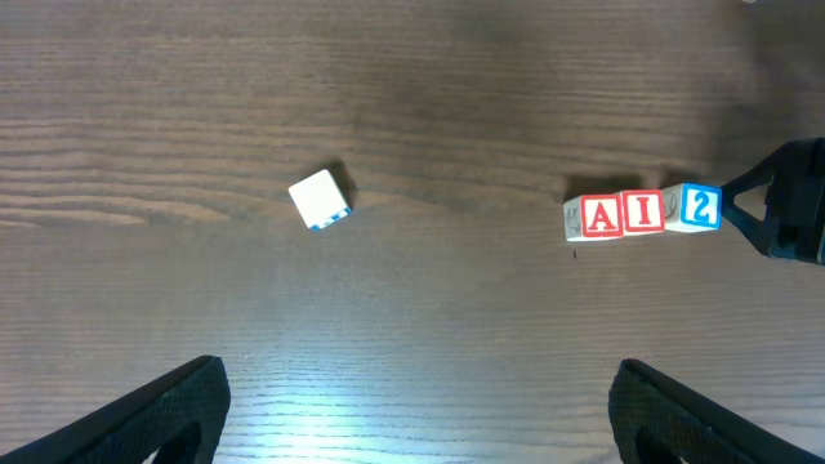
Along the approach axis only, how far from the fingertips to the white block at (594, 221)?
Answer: 0.192 m
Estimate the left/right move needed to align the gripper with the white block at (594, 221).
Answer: right by 0.124 m
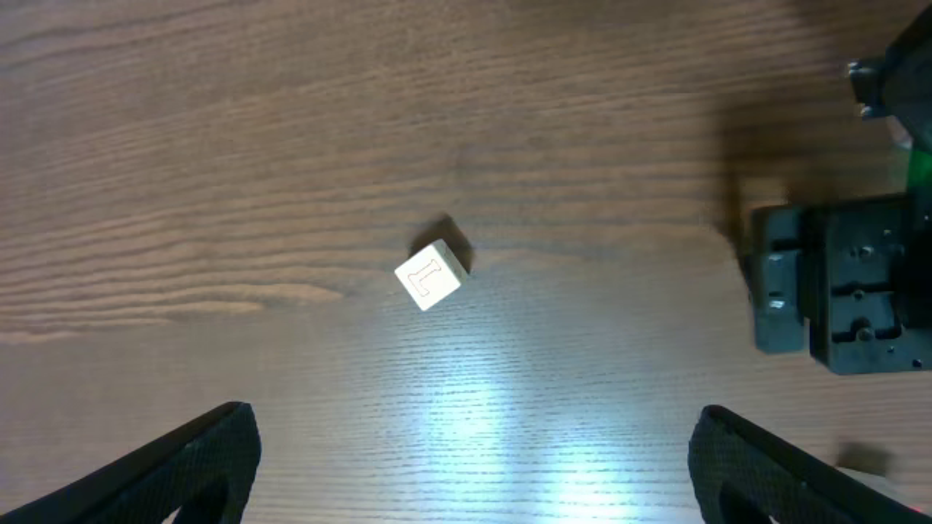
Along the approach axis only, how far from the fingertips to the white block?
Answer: 0.176 m
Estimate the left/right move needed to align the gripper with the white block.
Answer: left by 0.022 m
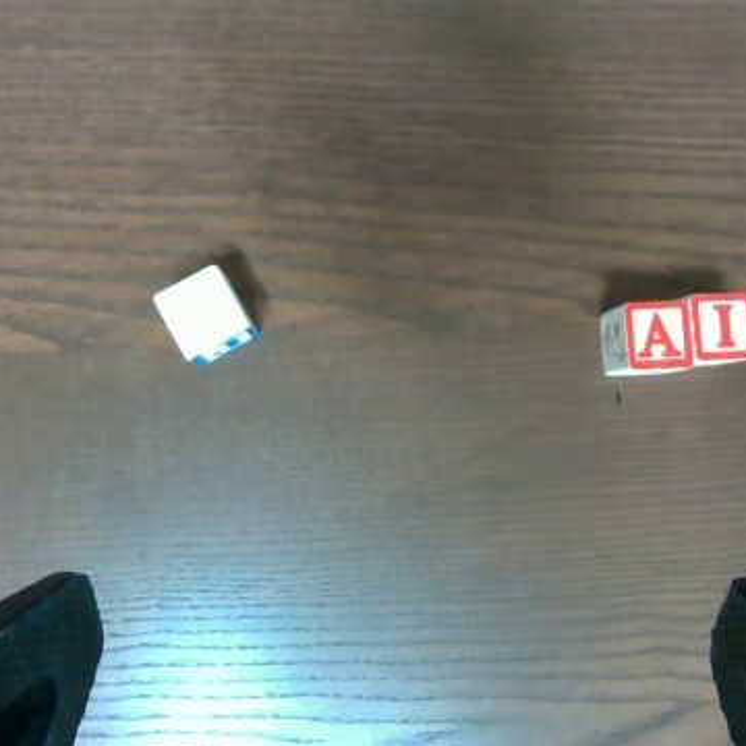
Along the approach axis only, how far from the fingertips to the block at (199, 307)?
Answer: 0.189 m
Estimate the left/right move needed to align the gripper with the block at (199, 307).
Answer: left by 0.082 m
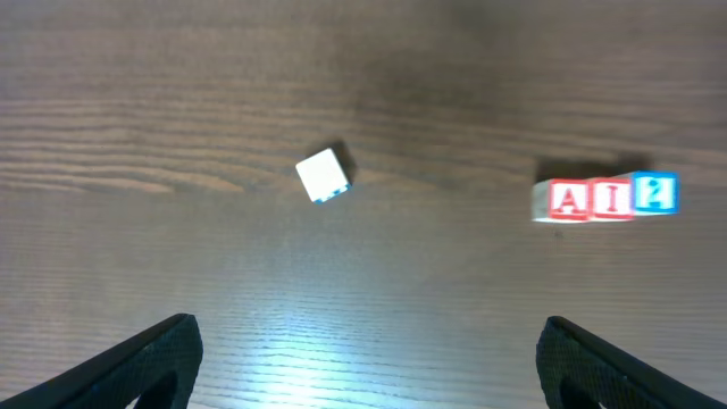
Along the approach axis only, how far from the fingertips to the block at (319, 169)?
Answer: 0.187 m
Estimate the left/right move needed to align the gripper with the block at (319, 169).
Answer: left by 0.034 m
